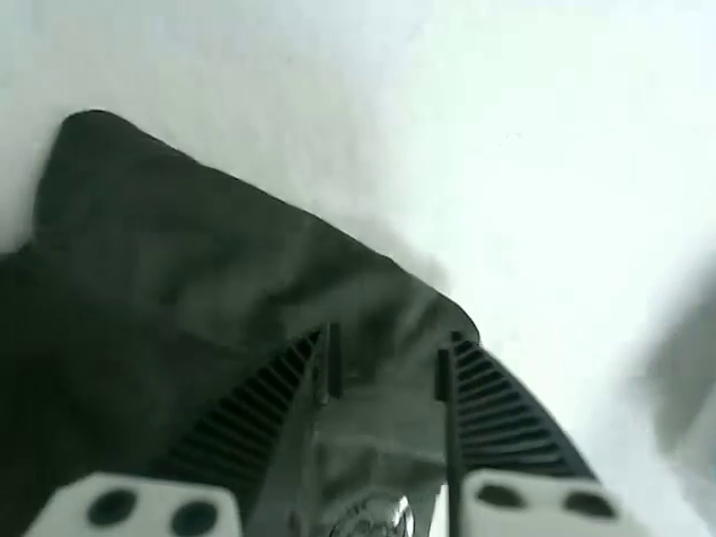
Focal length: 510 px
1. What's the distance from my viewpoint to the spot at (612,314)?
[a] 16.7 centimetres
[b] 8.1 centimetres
a
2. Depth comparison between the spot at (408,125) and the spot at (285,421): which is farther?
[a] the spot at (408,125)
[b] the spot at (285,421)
a
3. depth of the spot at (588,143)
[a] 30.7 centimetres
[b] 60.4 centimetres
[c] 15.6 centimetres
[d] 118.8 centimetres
c
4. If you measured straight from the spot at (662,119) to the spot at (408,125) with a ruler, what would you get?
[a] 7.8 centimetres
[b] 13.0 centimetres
a
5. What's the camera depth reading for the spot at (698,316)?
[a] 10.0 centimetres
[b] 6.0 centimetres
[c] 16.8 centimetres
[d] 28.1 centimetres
c
